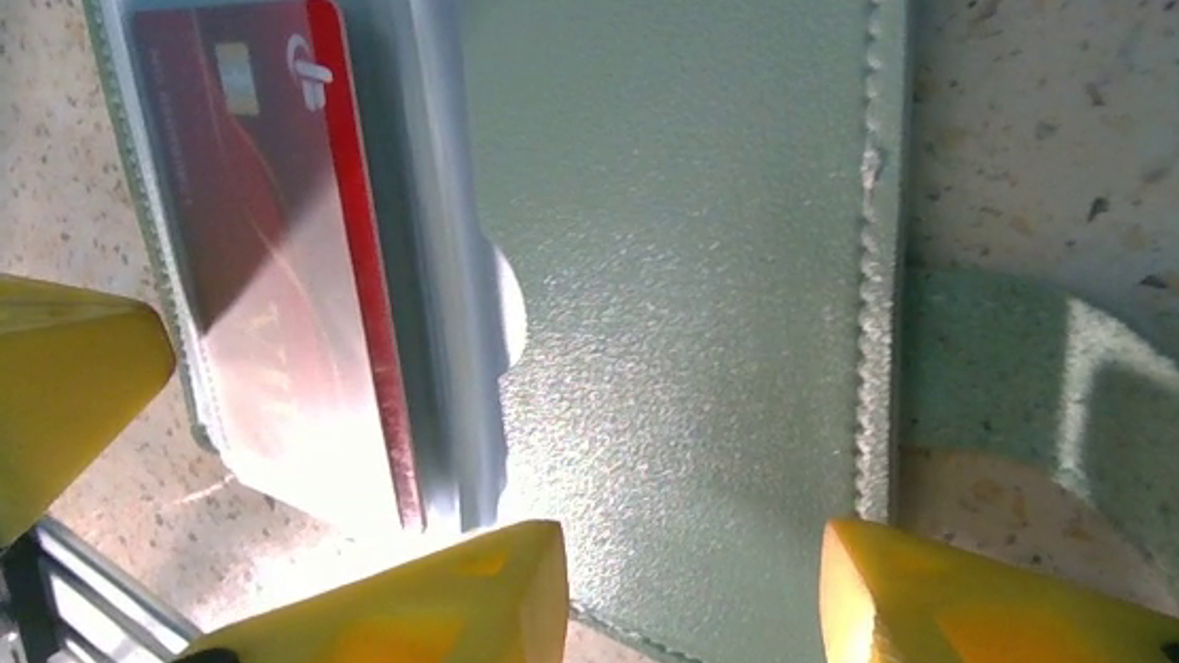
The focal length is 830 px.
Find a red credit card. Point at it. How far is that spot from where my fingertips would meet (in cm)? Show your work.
Where the fingertips would meet: at (692, 562), depth ~ 9.3 cm
Red credit card: at (250, 106), depth ~ 12.7 cm
Ahead = object depth - fingertip depth = 12.7 - 9.3 = 3.4 cm
Right of the fingertips ~ -6.8 cm
Down from the fingertips ~ -5.7 cm
Straight-line distance = sqrt(ahead**2 + right**2 + down**2) = sqrt(3.4**2 + (-6.8)**2 + (-5.7)**2) = 9.5 cm
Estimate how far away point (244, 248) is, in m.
0.14
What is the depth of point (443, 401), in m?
0.13
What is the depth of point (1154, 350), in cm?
8.2
